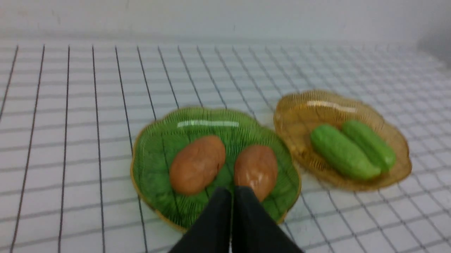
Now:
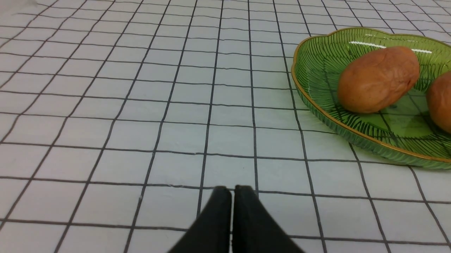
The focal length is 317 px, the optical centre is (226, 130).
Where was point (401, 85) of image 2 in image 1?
[212, 171]
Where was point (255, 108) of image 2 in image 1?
[104, 206]
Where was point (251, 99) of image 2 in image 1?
[100, 197]
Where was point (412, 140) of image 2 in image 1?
hidden
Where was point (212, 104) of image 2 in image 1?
[63, 211]
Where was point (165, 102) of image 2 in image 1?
[14, 221]
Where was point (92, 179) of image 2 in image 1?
out of view
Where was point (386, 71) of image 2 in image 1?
[199, 163]
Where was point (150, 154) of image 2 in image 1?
out of view
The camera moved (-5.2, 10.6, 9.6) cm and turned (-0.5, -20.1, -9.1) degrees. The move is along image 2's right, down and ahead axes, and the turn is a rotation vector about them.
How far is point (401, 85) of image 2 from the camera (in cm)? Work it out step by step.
Same point in image 1: (212, 171)
Lens distortion: small
Corrected for the turn = (212, 171) rotated by (0.5, 20.1, 9.1) degrees = (319, 176)
Parallax in y = 176 - 85 = 91 px
Pixels from centre = 176 - 130 = 46 px
Depth = (focal length * move down - pixels from centre * move ahead) / parallax = (317 * 10.6 - 46 * 9.6) / 91 = (3360.2 - 441.6) / 91 = 2918.6 / 91 = 32.1 cm
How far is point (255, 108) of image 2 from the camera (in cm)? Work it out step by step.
Same point in image 1: (104, 206)
Lens distortion: small
Corrected for the turn = (104, 206) rotated by (0.5, 20.1, 9.1) degrees = (211, 187)
Parallax in y = 187 - 108 = 79 px
Pixels from centre = 187 - 130 = 57 px
Depth = (focal length * move down - pixels from centre * move ahead) / parallax = (317 * 10.6 - 57 * 9.6) / 79 = (3360.2 - 547.2) / 79 = 2813 / 79 = 35.6 cm
